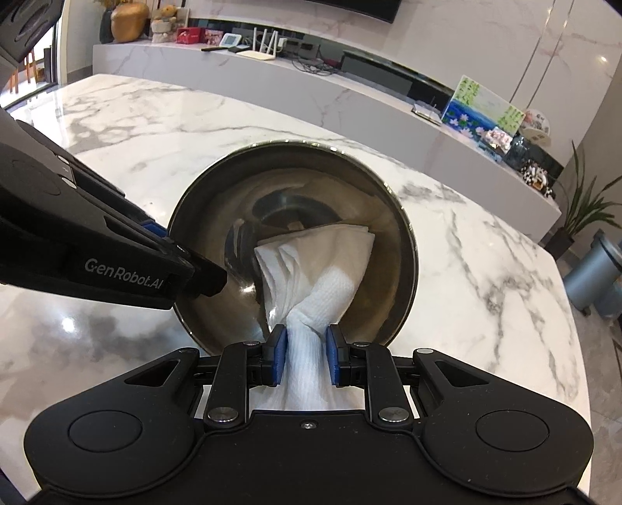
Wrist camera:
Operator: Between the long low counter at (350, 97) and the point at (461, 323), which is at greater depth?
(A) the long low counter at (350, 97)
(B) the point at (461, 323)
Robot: A
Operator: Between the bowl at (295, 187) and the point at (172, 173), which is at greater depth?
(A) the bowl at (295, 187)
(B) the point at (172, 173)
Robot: B
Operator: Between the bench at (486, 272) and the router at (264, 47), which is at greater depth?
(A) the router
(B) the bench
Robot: A
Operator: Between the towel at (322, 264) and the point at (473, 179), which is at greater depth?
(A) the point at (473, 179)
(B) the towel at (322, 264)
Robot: A
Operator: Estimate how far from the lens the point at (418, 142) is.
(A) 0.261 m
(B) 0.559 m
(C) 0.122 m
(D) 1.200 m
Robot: D
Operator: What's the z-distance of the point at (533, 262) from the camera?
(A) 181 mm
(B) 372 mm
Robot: B
